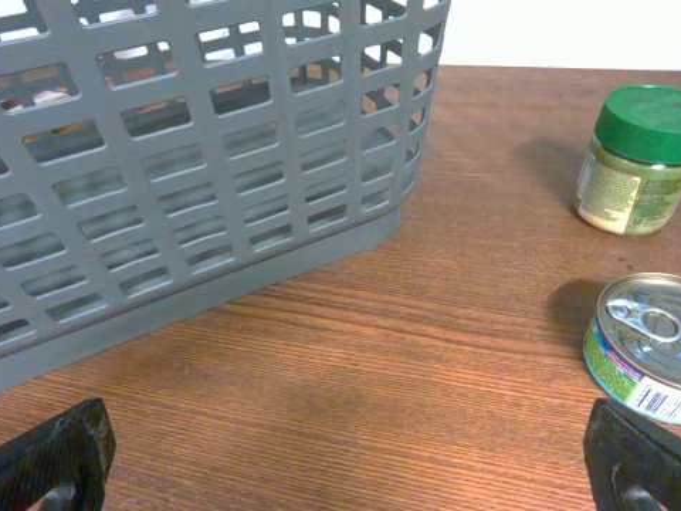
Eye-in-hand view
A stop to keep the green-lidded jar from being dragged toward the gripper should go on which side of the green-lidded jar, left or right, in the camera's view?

Left.

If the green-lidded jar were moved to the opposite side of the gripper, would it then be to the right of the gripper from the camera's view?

No.

